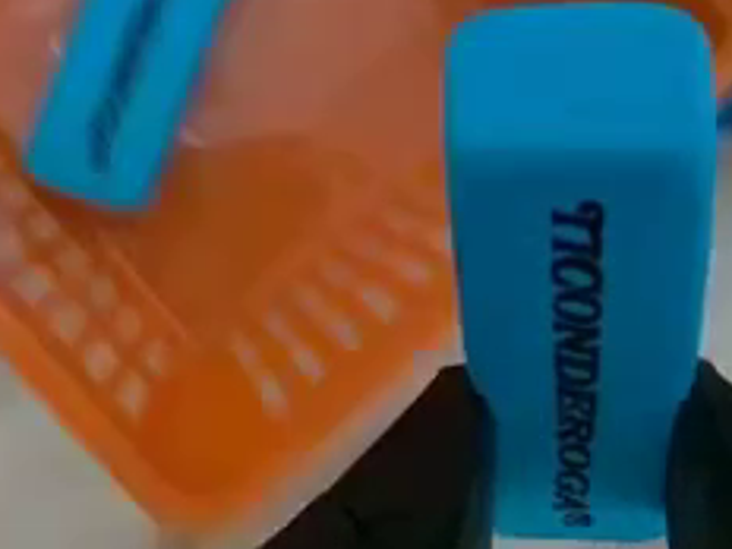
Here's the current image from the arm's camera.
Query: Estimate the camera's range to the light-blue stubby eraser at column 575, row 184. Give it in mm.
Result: The depth is 73 millimeters.
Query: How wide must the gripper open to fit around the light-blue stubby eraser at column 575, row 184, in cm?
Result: It's about 1.9 centimeters across.
